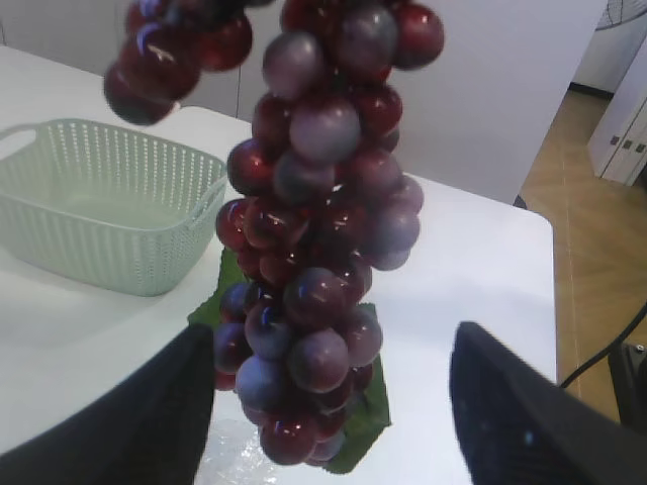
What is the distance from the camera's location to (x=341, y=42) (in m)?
0.123

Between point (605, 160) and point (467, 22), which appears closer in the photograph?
point (467, 22)

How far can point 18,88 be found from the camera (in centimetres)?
76.4

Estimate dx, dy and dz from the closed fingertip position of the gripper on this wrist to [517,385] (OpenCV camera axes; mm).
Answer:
(32, -4, -32)

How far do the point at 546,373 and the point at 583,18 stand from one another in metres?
0.740

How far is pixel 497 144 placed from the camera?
1.102 metres

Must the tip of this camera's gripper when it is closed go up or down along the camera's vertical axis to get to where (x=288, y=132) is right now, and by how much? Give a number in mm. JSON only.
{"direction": "up", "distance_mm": 56}

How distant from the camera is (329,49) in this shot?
0.126m

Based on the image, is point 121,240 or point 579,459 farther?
point 121,240

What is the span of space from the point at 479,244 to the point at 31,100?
0.669 meters

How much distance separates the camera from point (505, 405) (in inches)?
3.49

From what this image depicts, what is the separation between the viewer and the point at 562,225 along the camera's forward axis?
6.174 ft

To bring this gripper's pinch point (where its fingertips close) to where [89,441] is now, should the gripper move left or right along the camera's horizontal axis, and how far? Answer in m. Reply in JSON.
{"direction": "left", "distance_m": 0.036}

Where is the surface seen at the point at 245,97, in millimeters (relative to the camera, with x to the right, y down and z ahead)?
(-205, -337, 1306)

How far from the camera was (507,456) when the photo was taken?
0.088 metres

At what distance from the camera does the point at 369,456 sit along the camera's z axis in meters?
0.375

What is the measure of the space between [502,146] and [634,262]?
39.71 inches

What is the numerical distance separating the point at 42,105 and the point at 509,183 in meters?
0.937

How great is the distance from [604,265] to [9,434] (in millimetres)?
1806

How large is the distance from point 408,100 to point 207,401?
105.1 centimetres

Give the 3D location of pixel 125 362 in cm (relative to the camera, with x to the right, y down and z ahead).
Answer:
(-16.0, 11.0, 40.5)

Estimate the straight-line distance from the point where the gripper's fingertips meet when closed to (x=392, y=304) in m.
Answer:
0.402

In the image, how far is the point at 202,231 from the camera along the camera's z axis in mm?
458

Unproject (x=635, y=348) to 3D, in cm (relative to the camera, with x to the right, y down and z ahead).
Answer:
(28.4, 11.1, 45.7)

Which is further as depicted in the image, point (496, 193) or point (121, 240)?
point (496, 193)

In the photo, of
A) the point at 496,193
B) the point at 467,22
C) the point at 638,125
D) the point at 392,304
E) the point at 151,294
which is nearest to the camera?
the point at 151,294

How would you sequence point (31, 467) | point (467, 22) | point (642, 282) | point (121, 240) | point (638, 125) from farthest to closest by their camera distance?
point (638, 125)
point (642, 282)
point (467, 22)
point (121, 240)
point (31, 467)
